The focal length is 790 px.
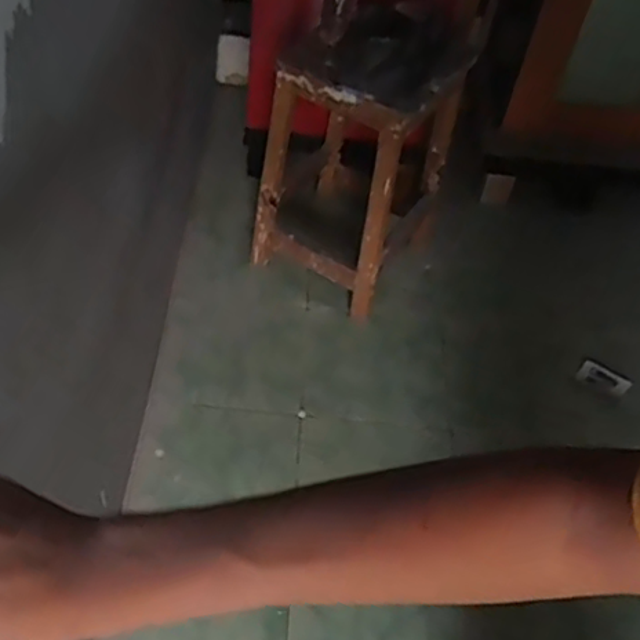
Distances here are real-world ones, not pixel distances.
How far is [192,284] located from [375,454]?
0.568 m

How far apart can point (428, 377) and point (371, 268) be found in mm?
253

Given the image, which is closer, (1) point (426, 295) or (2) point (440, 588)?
(2) point (440, 588)

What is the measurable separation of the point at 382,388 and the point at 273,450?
0.261 meters

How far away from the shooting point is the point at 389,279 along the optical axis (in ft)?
5.656

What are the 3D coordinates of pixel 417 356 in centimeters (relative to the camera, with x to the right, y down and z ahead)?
(19.5, 7.5, 161.2)

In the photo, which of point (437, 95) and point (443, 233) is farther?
point (443, 233)

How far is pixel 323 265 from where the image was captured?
5.578 feet

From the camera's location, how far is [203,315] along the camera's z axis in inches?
68.99

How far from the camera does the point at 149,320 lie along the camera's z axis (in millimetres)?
1443

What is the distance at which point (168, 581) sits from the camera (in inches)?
14.84

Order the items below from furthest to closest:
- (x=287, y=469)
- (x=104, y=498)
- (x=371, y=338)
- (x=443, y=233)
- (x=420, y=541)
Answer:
1. (x=443, y=233)
2. (x=371, y=338)
3. (x=287, y=469)
4. (x=104, y=498)
5. (x=420, y=541)

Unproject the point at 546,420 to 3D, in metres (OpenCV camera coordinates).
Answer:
(0.445, 0.199, 1.585)

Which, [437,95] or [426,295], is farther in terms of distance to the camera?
[426,295]

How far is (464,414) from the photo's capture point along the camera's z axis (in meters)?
1.570

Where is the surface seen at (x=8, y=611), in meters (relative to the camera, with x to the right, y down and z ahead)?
(-0.144, 0.135, 0.348)

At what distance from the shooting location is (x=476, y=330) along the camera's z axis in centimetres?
166.9

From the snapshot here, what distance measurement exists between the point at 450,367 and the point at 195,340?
0.547 metres

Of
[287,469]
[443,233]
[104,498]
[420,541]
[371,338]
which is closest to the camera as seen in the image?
[420,541]

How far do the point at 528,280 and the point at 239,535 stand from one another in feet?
5.455

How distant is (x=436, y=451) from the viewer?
1528 millimetres

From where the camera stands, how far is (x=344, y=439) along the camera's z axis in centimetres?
153.5

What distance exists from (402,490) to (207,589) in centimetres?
11.0
